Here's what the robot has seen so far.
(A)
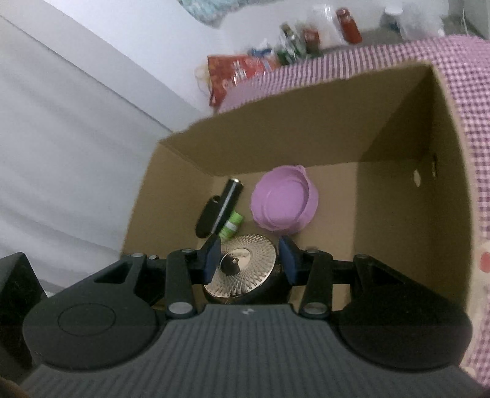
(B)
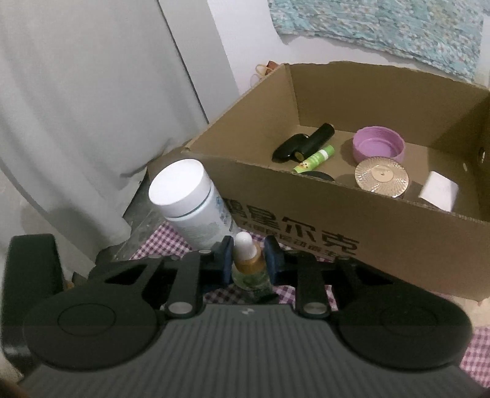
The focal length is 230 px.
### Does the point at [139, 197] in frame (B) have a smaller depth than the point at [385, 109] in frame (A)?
no

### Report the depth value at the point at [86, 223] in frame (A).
~870 mm

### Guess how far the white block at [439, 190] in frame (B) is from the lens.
~173 mm

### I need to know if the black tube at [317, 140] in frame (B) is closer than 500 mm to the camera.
yes

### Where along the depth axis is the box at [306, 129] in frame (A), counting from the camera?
~202 mm

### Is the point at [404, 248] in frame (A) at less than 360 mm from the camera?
yes

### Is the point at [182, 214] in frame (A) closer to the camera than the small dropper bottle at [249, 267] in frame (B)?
no

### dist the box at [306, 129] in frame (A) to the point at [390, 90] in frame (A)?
~89 mm

